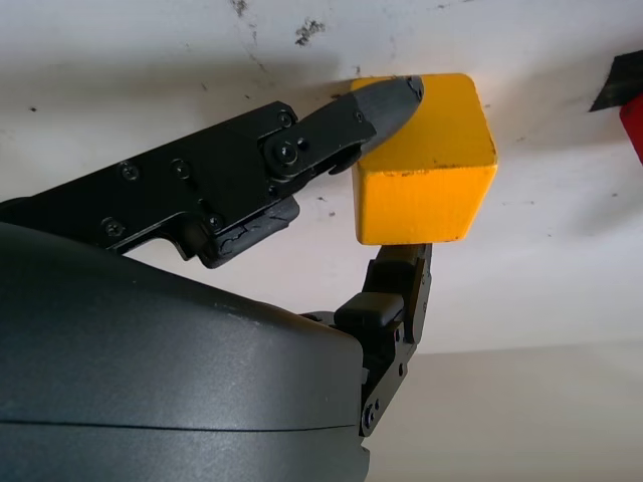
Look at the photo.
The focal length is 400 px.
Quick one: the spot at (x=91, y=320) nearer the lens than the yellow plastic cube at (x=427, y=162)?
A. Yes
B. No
A

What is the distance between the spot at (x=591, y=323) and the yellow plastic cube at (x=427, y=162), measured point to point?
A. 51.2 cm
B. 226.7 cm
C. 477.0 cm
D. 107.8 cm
A

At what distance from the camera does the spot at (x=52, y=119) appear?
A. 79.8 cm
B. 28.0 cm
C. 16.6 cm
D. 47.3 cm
C

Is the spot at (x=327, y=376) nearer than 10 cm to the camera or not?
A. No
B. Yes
B

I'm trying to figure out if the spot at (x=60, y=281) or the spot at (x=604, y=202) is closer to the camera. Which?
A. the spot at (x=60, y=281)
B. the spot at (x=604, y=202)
A

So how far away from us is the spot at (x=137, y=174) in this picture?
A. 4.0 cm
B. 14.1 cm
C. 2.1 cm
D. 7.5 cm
D

